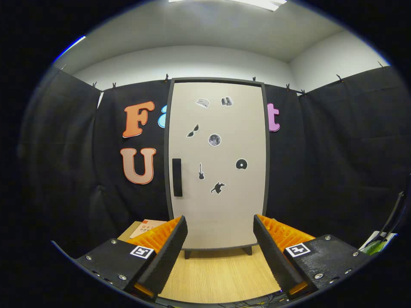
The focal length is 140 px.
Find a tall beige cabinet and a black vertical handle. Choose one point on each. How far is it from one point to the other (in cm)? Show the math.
Tall beige cabinet: at (218, 162), depth ≈ 46.0 cm
Black vertical handle: at (177, 177), depth ≈ 43.9 cm
Gap in the image plane ≈ 14.3 cm
Depth gap = 46.0 − 43.9 = 2.1 cm
Straight-line distance = √(gap in the image plane² + depth gap²) = √(14.3² + 2.1²) = 14.5 cm
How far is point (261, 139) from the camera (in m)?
0.474
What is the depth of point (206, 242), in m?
0.473
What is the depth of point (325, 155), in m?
0.961
